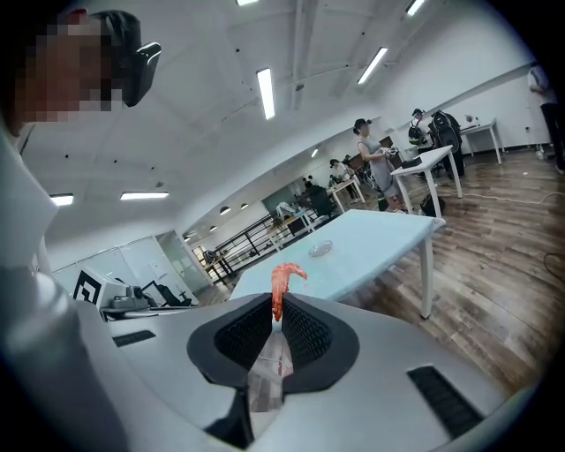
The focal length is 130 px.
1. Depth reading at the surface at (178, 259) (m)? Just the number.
3.26
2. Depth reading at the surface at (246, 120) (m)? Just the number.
2.86
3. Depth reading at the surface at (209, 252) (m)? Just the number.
3.11
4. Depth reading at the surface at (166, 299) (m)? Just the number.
2.03
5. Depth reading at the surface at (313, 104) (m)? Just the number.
3.09
